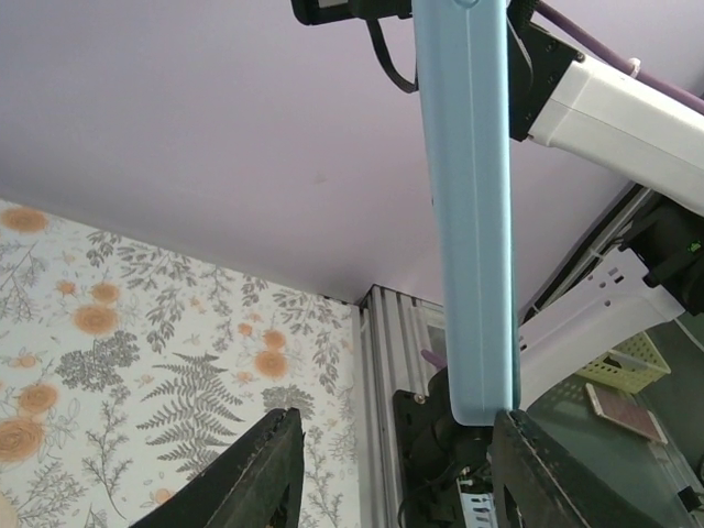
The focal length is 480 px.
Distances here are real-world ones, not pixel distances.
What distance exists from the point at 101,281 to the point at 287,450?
0.569 metres

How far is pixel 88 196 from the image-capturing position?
0.676 metres

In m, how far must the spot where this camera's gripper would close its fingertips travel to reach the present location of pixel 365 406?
0.523

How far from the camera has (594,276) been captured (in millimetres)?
414

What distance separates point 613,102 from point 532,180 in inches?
17.16

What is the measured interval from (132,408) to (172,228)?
307 mm

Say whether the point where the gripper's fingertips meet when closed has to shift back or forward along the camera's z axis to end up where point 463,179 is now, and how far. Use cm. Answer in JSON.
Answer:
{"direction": "back", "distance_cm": 1.8}

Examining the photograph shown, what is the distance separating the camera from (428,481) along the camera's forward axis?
524mm

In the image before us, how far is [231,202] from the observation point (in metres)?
0.693

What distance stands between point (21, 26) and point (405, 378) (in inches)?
24.32

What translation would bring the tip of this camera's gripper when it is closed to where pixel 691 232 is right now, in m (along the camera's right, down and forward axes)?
(0.254, -0.059, 0.253)

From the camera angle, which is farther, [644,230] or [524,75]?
[644,230]

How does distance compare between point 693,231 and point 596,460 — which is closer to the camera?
point 693,231

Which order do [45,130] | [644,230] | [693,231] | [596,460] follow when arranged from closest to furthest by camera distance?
[693,231]
[644,230]
[45,130]
[596,460]

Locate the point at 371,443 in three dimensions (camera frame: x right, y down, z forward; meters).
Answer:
(0.024, 0.211, 0.558)

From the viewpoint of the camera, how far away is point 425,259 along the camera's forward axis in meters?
0.771

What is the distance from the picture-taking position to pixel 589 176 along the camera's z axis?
0.688m

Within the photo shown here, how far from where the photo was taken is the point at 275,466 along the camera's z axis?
7.6 cm

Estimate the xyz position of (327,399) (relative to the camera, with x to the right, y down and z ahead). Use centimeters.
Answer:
(-2.9, 16.4, 58.1)

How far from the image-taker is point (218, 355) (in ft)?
1.852

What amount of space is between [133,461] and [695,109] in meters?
0.528

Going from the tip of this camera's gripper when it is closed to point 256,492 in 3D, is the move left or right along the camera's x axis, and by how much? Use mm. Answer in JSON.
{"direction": "left", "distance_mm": 23}

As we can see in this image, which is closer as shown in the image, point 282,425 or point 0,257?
point 282,425

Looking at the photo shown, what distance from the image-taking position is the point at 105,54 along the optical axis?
22.53 inches

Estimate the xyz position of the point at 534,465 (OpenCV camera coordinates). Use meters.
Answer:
(0.026, 0.029, 0.066)

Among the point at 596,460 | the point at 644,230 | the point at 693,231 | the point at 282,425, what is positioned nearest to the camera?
the point at 282,425

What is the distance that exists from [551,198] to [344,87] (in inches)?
13.92
